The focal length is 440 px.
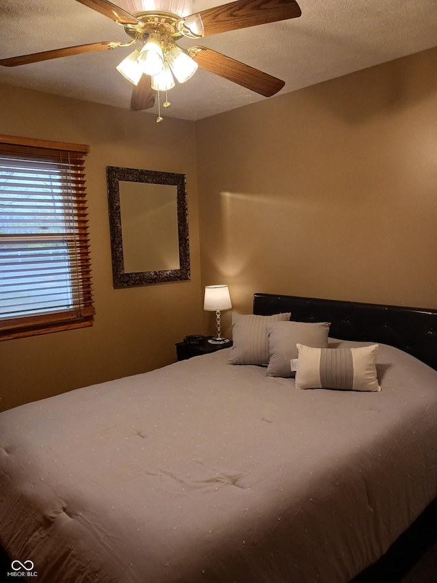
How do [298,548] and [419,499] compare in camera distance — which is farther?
[419,499]

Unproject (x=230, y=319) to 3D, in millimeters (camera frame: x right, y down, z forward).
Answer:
(112, 263, 4133)

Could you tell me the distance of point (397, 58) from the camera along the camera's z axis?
2.77 metres

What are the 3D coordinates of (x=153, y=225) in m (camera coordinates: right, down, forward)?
(-0.57, -0.58, 3.91)

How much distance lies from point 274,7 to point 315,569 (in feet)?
6.21

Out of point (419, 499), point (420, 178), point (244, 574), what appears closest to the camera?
point (244, 574)

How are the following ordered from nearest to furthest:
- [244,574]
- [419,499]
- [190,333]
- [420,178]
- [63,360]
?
1. [244,574]
2. [419,499]
3. [420,178]
4. [63,360]
5. [190,333]

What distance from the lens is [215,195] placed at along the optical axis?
4.08 meters

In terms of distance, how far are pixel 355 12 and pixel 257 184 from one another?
167 centimetres

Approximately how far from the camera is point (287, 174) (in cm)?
349

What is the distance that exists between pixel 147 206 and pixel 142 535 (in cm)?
294

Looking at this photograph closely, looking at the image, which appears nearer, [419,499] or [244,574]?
[244,574]

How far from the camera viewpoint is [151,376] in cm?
279

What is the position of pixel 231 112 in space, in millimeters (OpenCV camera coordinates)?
(116, -1554, 3824)

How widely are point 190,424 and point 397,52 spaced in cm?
250

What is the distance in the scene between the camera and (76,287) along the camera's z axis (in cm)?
345

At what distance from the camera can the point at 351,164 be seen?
309 cm

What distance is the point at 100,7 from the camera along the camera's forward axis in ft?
4.90

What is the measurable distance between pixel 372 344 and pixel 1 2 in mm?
2590

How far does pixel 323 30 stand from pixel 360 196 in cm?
112

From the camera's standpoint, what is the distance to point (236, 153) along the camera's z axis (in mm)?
3850

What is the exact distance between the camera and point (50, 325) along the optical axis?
10.9ft

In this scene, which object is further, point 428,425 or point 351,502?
point 428,425
